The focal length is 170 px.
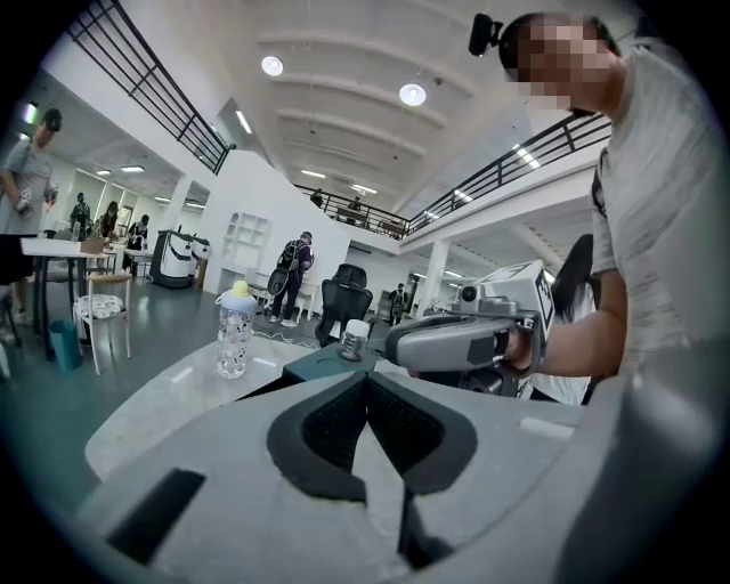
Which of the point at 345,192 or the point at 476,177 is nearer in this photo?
the point at 476,177

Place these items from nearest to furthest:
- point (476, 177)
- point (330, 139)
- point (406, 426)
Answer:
point (406, 426), point (476, 177), point (330, 139)

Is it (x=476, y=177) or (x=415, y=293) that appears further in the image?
(x=415, y=293)

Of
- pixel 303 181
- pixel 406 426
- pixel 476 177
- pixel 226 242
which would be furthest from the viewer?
pixel 303 181

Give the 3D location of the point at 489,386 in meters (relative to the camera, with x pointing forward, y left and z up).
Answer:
(0.129, -0.117, -0.092)

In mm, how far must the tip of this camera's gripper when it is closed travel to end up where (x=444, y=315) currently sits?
114

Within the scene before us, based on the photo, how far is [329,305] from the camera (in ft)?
5.56

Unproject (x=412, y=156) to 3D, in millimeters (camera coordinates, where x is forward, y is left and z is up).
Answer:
(4798, -1551, 4410)

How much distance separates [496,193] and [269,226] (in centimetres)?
440.4

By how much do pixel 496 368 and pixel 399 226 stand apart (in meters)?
6.41

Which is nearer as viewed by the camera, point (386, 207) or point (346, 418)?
point (346, 418)

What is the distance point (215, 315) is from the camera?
7.209 feet

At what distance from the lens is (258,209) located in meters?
3.44

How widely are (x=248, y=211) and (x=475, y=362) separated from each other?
4712 mm

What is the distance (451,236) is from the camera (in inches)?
125.15

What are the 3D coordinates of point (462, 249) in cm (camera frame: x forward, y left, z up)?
(407.3, -251.6, 103.8)

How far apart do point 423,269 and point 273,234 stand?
4821mm

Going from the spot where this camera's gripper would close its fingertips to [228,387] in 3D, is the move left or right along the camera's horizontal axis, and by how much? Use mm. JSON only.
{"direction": "left", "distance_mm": 335}

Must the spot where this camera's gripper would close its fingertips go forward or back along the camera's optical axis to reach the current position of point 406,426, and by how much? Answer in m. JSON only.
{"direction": "back", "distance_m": 0.044}

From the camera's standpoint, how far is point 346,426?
7.8 centimetres

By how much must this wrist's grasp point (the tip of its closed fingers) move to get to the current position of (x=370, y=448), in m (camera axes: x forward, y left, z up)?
(0.173, -0.001, -0.282)

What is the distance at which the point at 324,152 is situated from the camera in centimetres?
532.8

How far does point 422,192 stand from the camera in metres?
5.17

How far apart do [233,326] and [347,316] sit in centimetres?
136.1

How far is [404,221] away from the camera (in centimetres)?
599.6

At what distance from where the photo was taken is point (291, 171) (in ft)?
18.65

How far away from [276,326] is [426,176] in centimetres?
569.7
